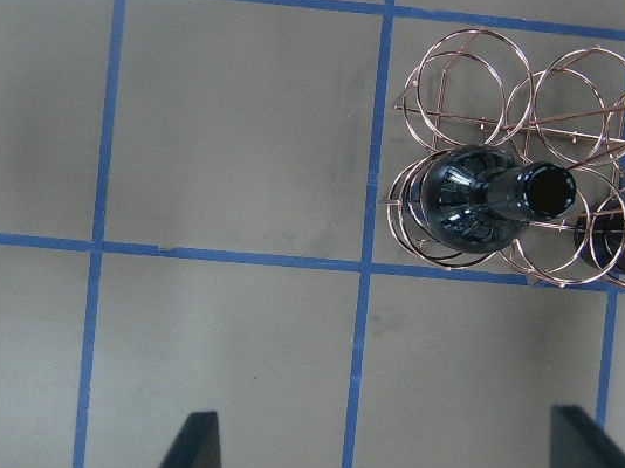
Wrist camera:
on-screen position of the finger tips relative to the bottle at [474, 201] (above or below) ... below
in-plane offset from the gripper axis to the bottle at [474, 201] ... 0.067 meters right and 0.050 meters up
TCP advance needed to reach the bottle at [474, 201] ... 0.170 meters
